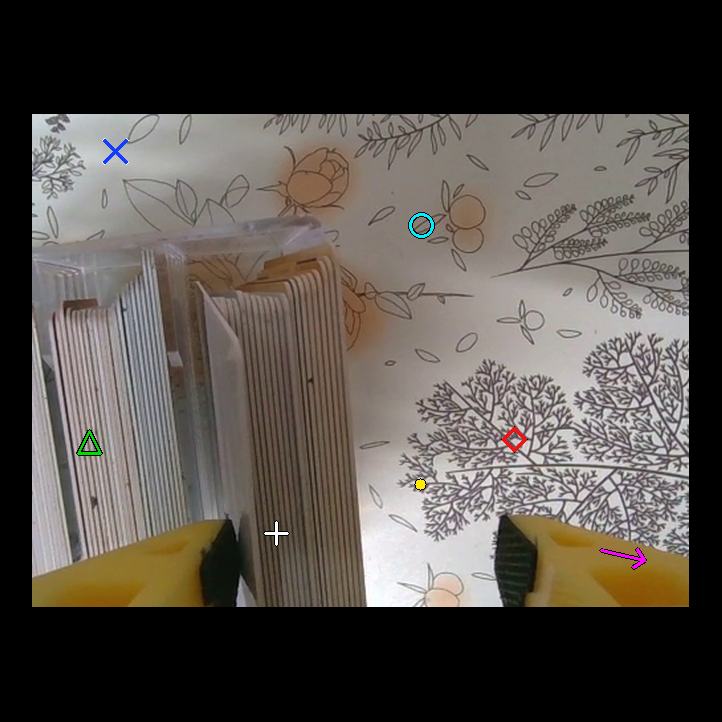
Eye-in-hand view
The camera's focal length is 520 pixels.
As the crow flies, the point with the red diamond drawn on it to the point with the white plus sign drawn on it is 9.1 cm.
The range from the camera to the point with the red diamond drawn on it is 15.7 cm.
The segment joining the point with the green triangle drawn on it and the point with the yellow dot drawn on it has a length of 9.5 cm.
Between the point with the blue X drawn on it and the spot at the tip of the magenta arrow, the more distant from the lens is the point with the blue X drawn on it.
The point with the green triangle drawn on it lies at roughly 11.2 cm from the camera.
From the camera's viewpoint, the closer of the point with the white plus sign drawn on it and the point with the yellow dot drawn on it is the point with the white plus sign drawn on it.
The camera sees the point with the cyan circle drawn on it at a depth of 15.0 cm.
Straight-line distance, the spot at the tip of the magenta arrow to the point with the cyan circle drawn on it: 10.5 cm.
